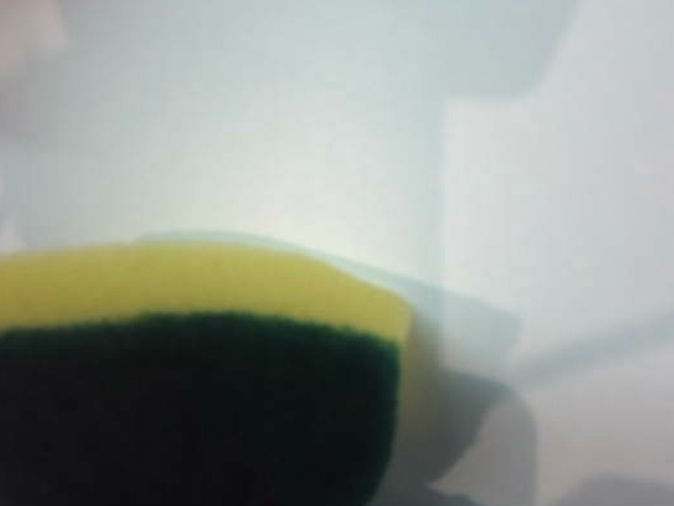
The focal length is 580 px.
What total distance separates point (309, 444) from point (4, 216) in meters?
0.070

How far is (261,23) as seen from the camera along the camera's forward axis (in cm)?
8.4

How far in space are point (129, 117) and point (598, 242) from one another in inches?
2.88

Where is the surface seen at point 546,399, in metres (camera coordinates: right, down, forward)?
(0.028, 0.020, 0.079)

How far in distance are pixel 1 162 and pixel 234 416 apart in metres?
0.063

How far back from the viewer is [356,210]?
8.4 centimetres

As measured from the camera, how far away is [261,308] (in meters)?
0.096

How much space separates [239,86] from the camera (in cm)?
8.7

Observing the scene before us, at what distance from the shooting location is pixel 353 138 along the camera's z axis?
0.082m

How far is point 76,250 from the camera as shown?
0.107 metres

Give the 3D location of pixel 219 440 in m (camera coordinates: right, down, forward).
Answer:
(-0.019, 0.031, 0.097)

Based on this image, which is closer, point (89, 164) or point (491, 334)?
point (491, 334)

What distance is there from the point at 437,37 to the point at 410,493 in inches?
2.61

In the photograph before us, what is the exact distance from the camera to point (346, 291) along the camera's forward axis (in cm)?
9.2

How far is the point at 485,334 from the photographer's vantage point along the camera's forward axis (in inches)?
3.17

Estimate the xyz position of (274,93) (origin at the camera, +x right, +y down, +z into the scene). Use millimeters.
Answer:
(-9, -23, 85)

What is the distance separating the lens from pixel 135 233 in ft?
0.329

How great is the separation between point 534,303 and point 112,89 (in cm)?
7.3

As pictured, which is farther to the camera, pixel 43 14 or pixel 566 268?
pixel 43 14

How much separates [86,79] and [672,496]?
0.106m

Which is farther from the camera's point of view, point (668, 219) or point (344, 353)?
point (344, 353)
